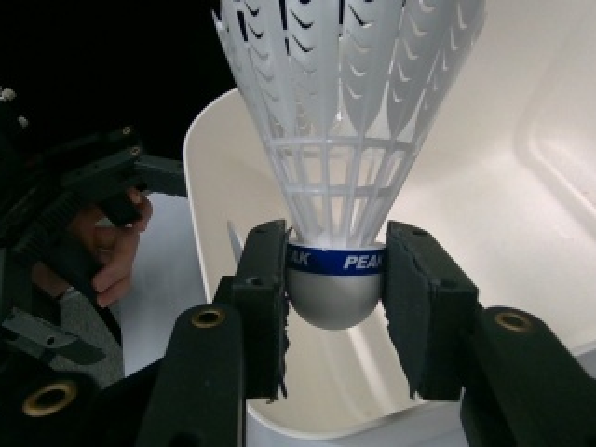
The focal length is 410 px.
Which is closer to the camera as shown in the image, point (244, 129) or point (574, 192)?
point (244, 129)

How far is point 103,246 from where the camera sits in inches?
11.07

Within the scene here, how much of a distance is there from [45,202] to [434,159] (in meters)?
0.262

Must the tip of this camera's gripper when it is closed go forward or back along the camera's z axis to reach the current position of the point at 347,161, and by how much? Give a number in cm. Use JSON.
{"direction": "back", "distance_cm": 3.9}

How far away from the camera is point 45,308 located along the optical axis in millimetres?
217

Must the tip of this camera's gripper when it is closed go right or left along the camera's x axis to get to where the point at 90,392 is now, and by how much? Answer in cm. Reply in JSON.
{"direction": "left", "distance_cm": 3.7}

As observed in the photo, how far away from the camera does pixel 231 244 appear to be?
0.212m

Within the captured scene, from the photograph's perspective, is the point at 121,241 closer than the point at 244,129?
No

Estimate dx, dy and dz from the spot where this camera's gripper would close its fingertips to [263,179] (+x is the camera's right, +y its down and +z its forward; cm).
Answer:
(-3.1, -3.6, 15.7)

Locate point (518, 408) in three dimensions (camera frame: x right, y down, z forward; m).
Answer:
(0.028, 0.024, 0.051)

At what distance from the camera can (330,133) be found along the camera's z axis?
71mm

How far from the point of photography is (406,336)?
0.267 feet

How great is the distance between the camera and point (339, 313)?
0.088m

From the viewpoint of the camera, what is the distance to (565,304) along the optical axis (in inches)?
9.78

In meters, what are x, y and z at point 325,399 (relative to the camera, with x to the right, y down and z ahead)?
(0.017, 0.109, 0.251)

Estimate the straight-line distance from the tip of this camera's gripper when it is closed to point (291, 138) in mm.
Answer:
46

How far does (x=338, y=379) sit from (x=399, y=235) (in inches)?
7.83

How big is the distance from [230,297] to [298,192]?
0.025m

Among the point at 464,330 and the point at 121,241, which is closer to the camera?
the point at 464,330

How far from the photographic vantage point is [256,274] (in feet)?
0.248

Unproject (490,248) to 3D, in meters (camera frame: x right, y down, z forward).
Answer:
(0.134, 0.017, 0.281)

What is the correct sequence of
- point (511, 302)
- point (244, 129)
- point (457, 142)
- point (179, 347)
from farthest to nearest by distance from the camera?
point (457, 142), point (511, 302), point (244, 129), point (179, 347)

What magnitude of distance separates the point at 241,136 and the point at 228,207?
0.045 metres

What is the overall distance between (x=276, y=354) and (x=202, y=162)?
0.521ft

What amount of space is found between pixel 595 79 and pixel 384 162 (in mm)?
262

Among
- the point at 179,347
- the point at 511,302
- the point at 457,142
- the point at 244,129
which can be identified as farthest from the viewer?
the point at 457,142

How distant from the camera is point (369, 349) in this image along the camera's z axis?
26.6cm
